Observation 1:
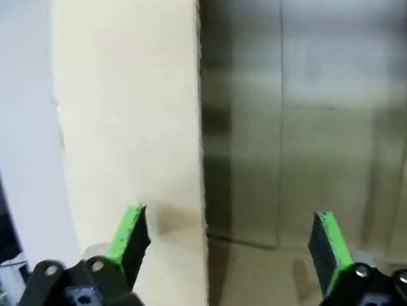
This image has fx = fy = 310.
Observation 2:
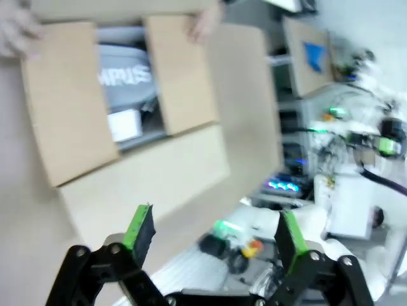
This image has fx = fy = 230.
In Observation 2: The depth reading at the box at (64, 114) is 285 mm.
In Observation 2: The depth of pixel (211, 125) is 496 mm.
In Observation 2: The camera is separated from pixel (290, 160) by 1793 mm.
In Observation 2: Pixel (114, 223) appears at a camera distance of 349 mm.
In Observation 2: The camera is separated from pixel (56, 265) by 357 mm.
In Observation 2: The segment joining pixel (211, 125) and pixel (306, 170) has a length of 1433 mm.
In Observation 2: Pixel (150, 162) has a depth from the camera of 397 mm.
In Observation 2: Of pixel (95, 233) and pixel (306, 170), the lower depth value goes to pixel (95, 233).
